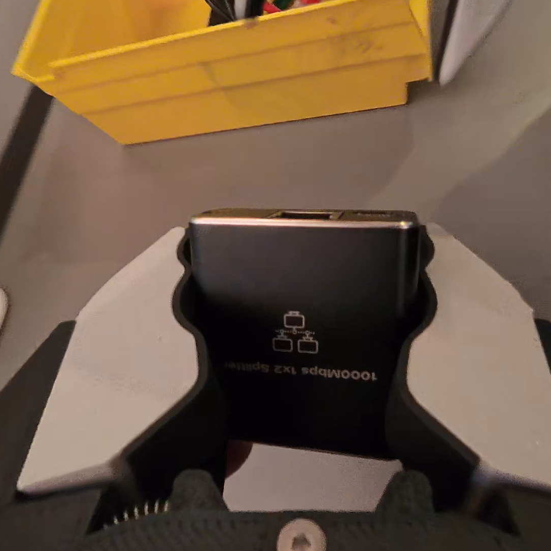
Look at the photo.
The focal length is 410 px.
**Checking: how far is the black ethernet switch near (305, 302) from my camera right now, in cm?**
9.1 cm

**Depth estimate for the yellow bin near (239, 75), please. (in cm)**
28.5 cm

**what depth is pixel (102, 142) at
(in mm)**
412 mm

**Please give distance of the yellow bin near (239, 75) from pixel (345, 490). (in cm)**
27.4 cm

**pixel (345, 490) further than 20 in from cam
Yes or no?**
no

